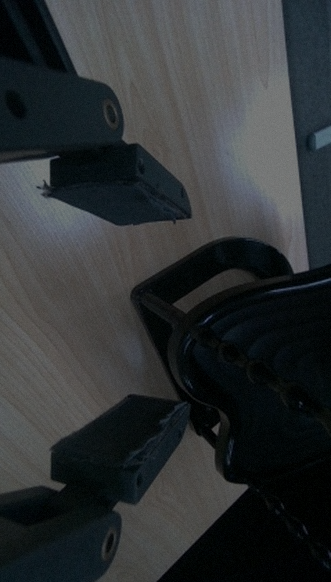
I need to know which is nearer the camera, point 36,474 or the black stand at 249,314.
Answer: The black stand at 249,314
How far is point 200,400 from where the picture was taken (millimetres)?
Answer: ~292 mm
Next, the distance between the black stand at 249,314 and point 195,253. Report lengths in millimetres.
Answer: ~124 mm
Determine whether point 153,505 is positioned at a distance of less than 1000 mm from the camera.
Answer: Yes
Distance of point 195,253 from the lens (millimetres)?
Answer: ~357 mm
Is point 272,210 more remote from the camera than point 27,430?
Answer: Yes
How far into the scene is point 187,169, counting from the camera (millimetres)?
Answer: ~325 mm
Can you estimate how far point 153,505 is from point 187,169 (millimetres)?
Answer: ~486 mm
